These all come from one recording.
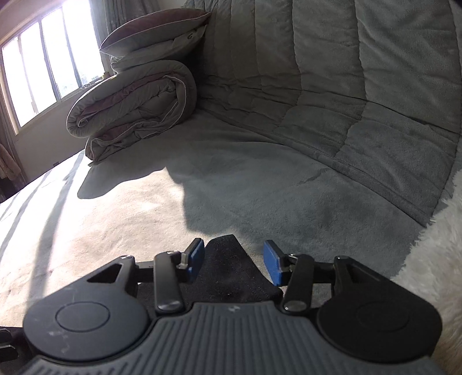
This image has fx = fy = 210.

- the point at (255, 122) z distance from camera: 42.8 centimetres
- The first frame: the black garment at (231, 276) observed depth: 16.5 centimetres
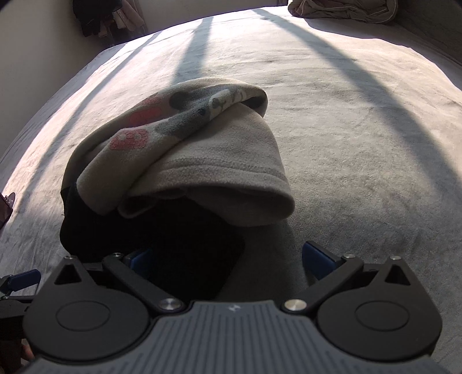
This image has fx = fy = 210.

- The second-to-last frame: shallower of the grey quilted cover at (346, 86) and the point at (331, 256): the point at (331, 256)
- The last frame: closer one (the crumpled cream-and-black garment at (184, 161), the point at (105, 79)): the crumpled cream-and-black garment at (184, 161)
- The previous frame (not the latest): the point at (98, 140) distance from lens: 67.6 centimetres
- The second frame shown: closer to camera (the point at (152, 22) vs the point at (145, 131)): the point at (145, 131)
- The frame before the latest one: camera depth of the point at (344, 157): 23.7 centimetres
